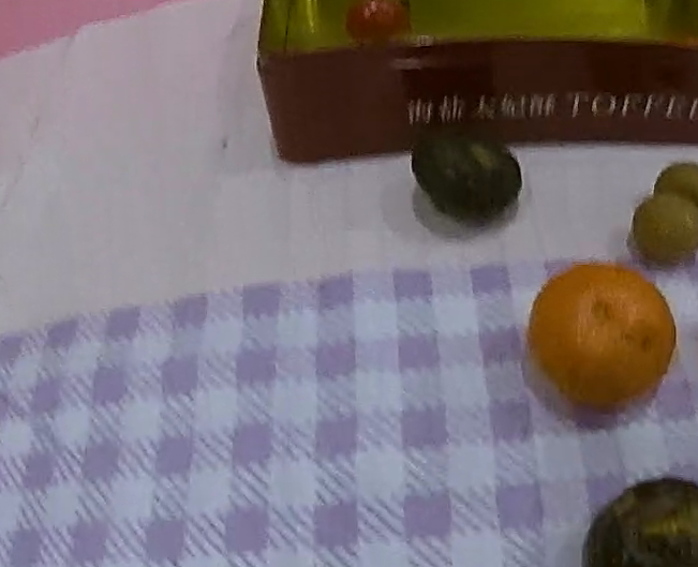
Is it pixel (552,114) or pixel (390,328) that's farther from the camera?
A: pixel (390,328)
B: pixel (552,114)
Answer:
B: pixel (552,114)
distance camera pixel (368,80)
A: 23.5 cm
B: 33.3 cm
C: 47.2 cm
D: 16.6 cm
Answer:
A: 23.5 cm
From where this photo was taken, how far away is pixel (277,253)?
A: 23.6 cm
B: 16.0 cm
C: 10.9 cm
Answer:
A: 23.6 cm
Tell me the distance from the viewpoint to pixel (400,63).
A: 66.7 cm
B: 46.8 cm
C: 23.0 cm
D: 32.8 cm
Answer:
C: 23.0 cm
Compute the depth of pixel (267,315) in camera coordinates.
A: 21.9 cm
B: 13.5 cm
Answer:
A: 21.9 cm
